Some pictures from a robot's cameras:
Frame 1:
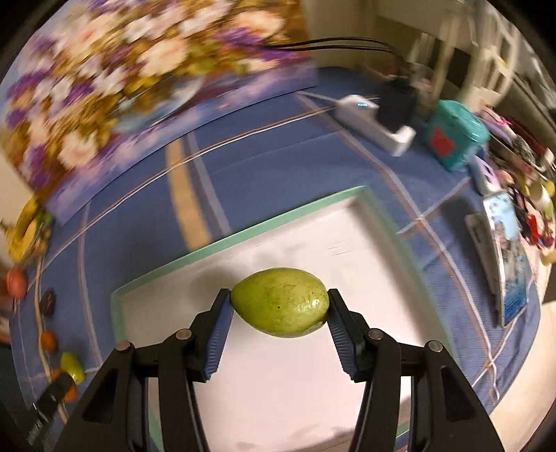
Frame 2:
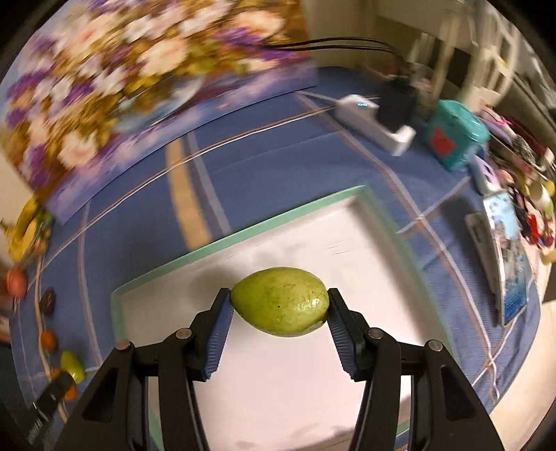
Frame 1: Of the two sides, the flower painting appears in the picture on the left.
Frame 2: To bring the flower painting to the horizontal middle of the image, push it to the right.
